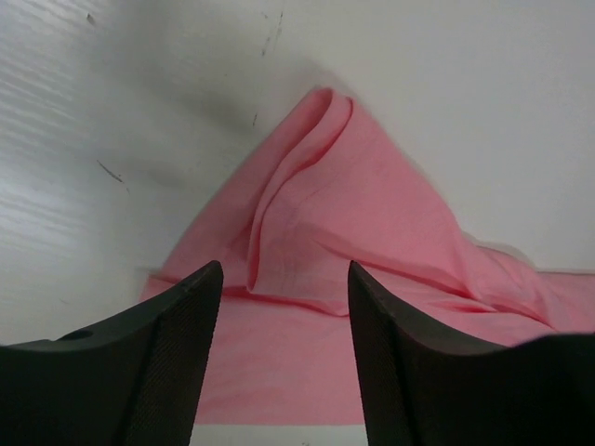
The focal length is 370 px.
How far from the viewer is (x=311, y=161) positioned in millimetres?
188

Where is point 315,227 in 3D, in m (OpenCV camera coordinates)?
(0.010, 0.000, 0.206)

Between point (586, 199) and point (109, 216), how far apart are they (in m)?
0.362

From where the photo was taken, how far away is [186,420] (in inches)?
4.11

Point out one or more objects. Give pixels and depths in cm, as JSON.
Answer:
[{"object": "pink t-shirt", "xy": [353, 204], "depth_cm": 21.0}]

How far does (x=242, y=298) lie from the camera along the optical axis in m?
0.207

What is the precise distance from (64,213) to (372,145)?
0.151 meters

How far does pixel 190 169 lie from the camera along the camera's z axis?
0.168 m

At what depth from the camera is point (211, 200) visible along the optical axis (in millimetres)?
178

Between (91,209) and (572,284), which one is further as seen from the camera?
(572,284)

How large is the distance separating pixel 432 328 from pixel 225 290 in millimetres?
138

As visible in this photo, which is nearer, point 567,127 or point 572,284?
point 567,127

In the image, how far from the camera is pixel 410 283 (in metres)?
0.256

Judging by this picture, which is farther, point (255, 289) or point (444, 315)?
point (444, 315)

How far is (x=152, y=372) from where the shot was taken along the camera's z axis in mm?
80

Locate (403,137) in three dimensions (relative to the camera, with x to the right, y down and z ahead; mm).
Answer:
(61, -51, 207)

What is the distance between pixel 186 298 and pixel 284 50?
11.8cm

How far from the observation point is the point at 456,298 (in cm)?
27.5
